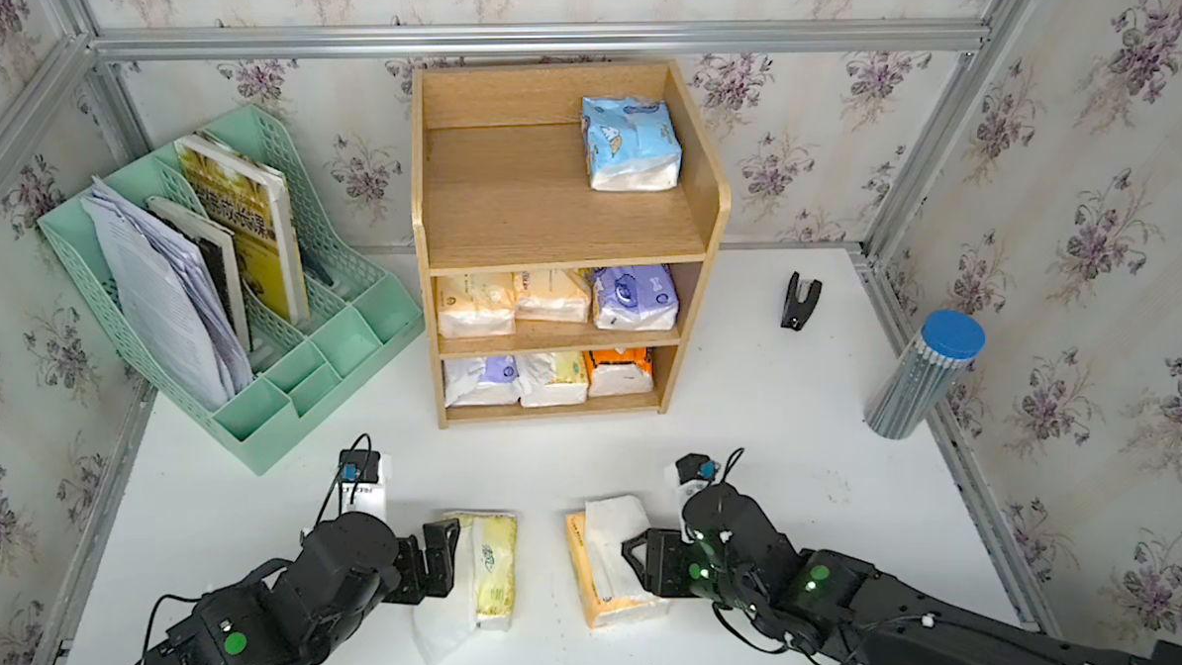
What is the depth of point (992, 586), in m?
0.883
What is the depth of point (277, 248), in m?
0.998
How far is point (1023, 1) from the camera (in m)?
0.907
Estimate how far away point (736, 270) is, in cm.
121.0
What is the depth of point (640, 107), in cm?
88.0
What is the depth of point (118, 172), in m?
0.952
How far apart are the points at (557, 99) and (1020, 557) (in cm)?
84.4
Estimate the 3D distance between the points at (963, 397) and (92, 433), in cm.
124.8
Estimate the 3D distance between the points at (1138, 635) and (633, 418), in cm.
59.5
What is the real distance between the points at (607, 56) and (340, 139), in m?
0.419
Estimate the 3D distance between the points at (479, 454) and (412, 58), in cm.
56.1
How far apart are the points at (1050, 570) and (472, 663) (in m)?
0.729
